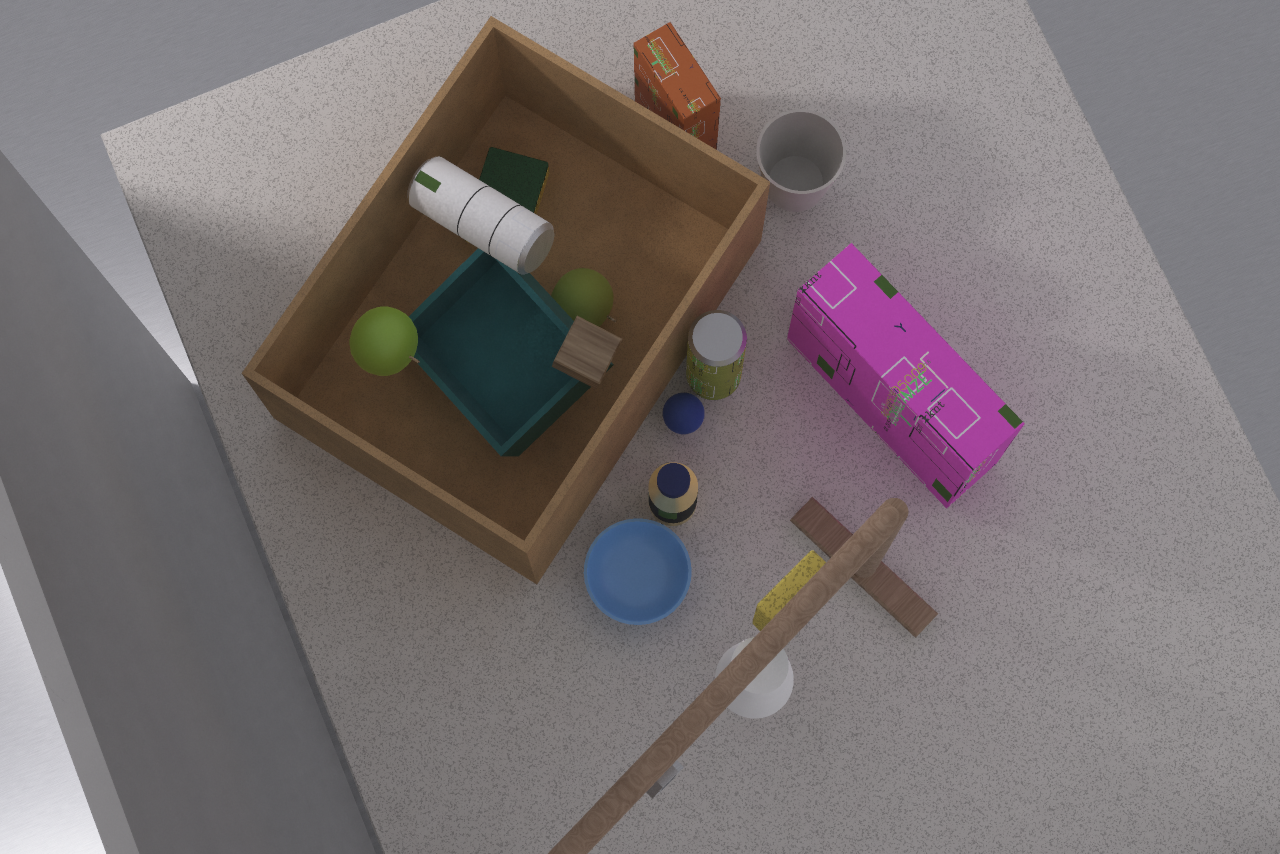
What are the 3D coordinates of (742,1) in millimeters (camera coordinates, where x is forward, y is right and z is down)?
(2205, 102, -425)

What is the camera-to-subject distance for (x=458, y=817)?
2.023 meters

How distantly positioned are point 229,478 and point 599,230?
1.031m

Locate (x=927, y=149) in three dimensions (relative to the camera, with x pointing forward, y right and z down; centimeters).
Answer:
(216.8, 28.2, -27.2)

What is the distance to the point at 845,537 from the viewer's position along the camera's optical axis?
81.42 inches

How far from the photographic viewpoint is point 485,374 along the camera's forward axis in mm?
2087

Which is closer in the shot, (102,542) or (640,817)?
(102,542)

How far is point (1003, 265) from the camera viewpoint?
7.023 feet

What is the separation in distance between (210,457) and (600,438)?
1088 mm

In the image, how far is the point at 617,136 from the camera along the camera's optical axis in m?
2.091

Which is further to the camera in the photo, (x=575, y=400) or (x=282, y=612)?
(x=282, y=612)

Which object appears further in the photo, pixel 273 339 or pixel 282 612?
pixel 282 612

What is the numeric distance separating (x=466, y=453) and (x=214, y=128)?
416mm

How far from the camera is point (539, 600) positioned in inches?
81.43

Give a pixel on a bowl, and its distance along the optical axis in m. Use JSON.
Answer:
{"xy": [637, 571], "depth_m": 2.070}

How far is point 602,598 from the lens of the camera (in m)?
2.054

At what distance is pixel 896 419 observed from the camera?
6.572 feet

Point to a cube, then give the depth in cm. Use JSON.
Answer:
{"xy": [586, 352], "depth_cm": 195.7}

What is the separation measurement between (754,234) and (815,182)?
11.5 centimetres
